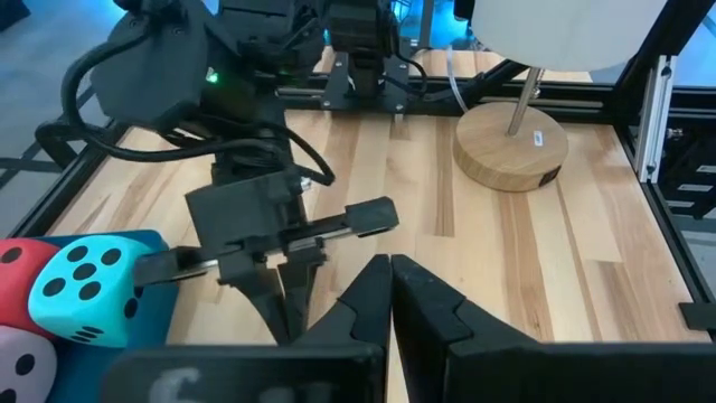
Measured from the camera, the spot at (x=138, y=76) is 18 centimeters away.
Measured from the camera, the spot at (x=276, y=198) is 22 centimeters away.
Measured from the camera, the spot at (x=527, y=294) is 36 centimeters away.
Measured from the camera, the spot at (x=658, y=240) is 40 centimeters away.
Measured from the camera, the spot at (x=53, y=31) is 264 centimeters away.
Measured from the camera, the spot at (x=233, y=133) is 23 centimeters away.
